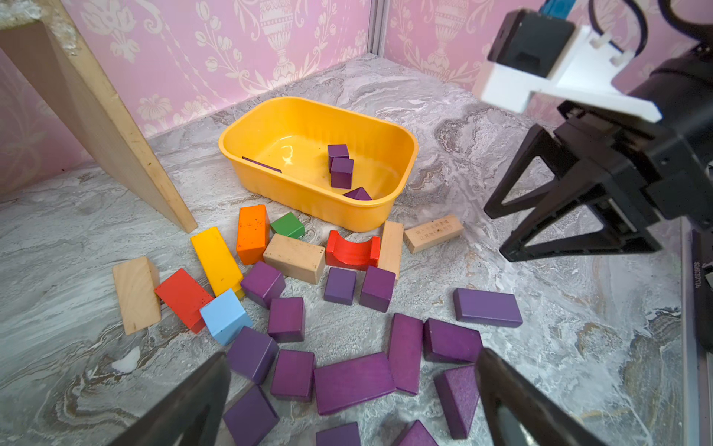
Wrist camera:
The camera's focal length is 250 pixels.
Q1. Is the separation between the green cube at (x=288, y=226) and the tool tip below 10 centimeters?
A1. no

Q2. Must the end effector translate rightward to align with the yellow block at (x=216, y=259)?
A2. no

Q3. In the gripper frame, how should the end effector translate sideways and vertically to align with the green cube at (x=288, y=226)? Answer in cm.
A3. left 7.9 / down 5.7

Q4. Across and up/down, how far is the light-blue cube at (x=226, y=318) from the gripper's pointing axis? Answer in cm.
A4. left 11.1 / down 8.4

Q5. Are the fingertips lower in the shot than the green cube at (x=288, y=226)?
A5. yes

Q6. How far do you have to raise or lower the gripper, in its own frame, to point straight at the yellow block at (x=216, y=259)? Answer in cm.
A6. down 7.0

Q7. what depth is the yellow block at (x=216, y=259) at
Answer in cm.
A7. 27.0

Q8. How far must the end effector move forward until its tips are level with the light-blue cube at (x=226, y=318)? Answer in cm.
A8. 9.7

